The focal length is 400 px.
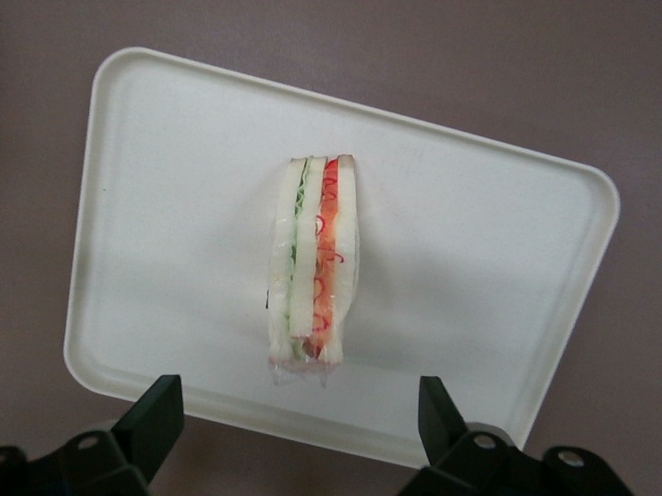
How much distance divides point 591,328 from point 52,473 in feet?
1.140

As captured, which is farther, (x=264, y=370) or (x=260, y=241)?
(x=264, y=370)

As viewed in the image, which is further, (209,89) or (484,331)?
(484,331)

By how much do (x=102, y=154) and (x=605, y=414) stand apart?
446 millimetres

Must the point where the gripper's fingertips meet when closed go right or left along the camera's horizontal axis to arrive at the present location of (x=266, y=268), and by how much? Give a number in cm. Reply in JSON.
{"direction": "left", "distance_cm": 4.0}

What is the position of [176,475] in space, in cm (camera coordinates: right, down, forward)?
(-13.9, 19.7, 35.2)

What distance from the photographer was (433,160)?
0.290 meters

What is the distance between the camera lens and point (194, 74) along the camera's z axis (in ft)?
0.922

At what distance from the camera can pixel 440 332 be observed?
0.317m

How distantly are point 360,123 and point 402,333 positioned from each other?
0.536 feet

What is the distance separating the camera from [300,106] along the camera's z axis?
0.933 ft

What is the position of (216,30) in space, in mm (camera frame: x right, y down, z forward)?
(-81, -154, 276)

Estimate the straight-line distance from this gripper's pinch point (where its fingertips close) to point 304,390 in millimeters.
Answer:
179

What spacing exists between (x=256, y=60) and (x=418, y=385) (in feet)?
0.911

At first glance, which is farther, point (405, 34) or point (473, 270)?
point (473, 270)

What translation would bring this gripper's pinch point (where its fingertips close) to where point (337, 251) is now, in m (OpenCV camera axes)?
(0.014, -0.053, 0.063)

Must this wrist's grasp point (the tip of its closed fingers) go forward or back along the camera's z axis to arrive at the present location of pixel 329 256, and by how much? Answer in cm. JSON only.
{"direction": "forward", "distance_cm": 6.1}

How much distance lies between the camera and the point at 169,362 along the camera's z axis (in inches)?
12.93

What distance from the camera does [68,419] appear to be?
0.343 meters

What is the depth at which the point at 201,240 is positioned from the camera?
0.306m

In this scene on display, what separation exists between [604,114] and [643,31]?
5.5 cm

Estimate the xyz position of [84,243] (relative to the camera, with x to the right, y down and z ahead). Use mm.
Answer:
(-192, -8, 307)

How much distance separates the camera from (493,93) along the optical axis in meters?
0.280

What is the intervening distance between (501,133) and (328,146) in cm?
12.4

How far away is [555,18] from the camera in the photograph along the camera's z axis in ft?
0.883
